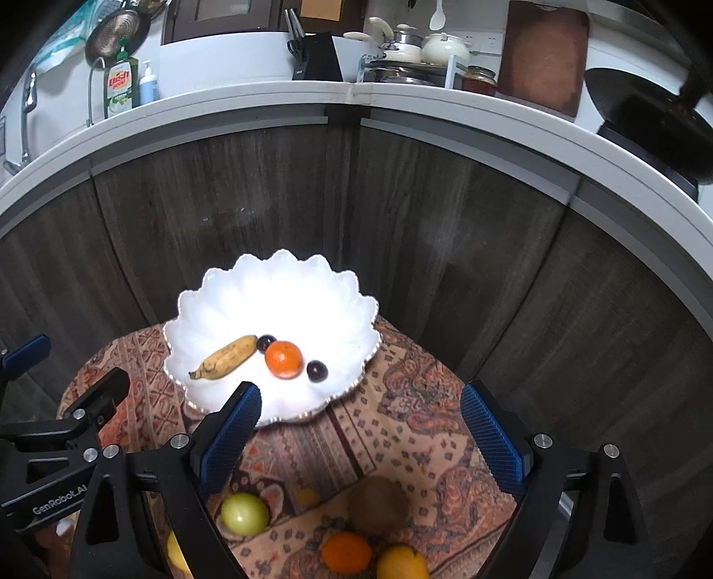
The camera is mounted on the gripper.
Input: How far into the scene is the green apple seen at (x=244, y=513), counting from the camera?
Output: 184 mm
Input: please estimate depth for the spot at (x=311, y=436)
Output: 291 mm
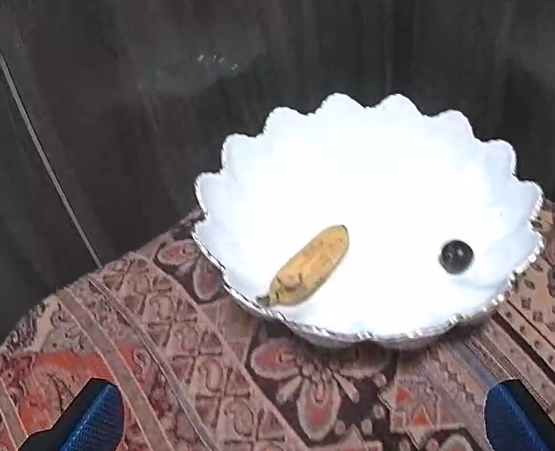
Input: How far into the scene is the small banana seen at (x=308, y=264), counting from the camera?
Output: 358 mm
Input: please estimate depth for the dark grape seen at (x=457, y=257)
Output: 353 mm
